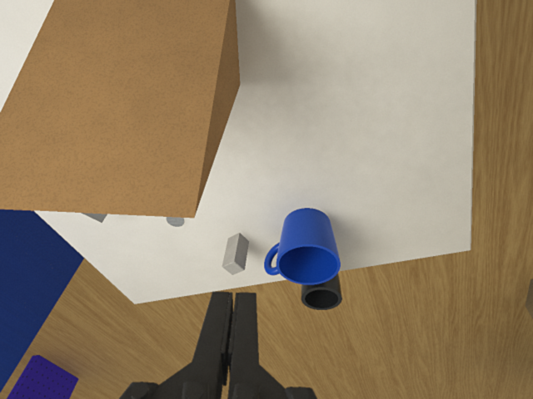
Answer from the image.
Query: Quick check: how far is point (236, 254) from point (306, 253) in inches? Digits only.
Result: 3.5
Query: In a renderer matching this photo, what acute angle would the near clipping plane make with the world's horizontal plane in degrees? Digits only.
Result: 41
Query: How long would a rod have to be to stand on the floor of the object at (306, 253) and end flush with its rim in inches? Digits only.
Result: 2.3
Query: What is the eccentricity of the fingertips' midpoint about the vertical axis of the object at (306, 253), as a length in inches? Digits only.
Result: 7.6
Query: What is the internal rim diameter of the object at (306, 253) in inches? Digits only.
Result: 2.6
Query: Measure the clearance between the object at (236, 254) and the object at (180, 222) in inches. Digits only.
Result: 2.4
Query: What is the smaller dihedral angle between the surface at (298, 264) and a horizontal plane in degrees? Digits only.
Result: 85
